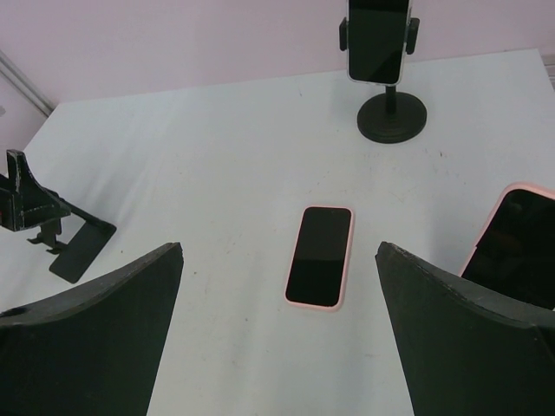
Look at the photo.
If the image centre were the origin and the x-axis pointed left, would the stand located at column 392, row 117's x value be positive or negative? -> negative
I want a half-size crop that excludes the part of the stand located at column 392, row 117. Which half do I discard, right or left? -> right
